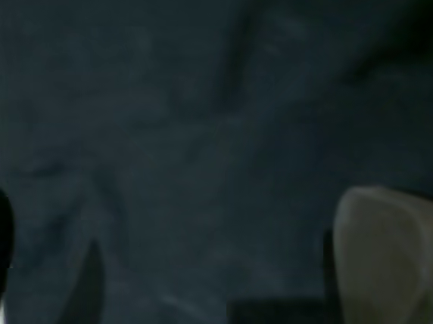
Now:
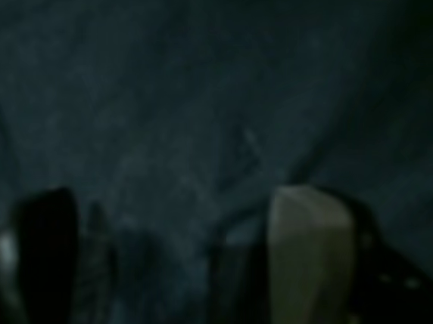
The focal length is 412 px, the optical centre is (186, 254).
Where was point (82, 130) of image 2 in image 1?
[186, 224]
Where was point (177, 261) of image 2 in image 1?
out of view
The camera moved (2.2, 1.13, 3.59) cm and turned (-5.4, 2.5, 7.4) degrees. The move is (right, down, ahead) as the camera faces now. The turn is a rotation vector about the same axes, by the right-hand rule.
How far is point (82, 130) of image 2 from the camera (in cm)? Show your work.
Match in image 1: (186, 224)
Lens distortion: small
Corrected for the turn = (186, 224) rotated by (5.4, -2.5, -7.4) degrees = (162, 186)
Shift in x = 162 - 82 = 80 px
Pixels from centre = 162 - 186 = -24 px
Depth = (focal length × move right - pixels from centre × move ahead) / shift = (412 × 2.2 - (-24) × 3.59) / 80 = (906.4 - (-86.16)) / 80 = 992.56 / 80 = 12.4 cm
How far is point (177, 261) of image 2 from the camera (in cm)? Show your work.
Match in image 1: out of view, so can't triangulate
Estimated depth ≈ 11.0 cm
